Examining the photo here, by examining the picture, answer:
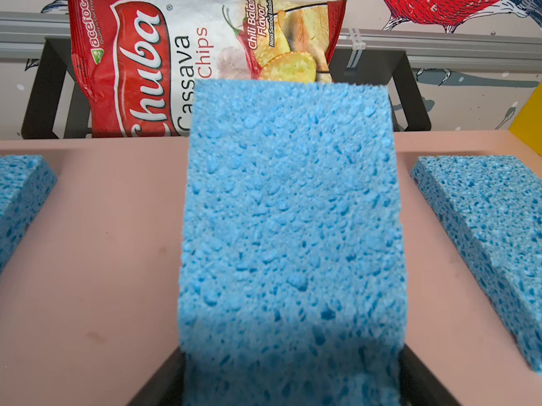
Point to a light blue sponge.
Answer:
(292,231)

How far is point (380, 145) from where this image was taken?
0.302ft

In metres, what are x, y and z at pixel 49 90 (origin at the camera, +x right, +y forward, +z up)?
(-0.214, 0.287, 0.103)

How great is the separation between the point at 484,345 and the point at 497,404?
20mm

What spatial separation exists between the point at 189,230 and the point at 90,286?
6.9 cm

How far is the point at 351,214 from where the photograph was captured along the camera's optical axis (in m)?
0.09

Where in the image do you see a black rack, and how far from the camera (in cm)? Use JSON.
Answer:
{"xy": [40, 90], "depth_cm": 27.4}

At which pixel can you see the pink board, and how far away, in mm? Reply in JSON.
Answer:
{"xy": [117, 231], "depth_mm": 147}

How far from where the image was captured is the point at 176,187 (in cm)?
17.0

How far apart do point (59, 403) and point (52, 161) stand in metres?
0.13

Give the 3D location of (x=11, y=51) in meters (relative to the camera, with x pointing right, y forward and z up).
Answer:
(-0.270, 0.309, 0.148)

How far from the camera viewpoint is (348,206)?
3.50 inches

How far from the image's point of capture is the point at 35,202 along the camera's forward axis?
15.2 centimetres

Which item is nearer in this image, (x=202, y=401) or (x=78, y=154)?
(x=202, y=401)

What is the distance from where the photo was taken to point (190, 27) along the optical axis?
26.0 centimetres

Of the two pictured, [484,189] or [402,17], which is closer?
[484,189]

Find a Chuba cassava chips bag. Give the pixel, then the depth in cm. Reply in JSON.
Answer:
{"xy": [152, 59], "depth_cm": 27.2}

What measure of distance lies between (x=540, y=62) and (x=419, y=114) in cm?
26.1

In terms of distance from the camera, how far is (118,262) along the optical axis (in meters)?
0.14

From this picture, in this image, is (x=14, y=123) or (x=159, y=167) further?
(x=14, y=123)

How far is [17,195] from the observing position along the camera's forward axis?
14.0cm
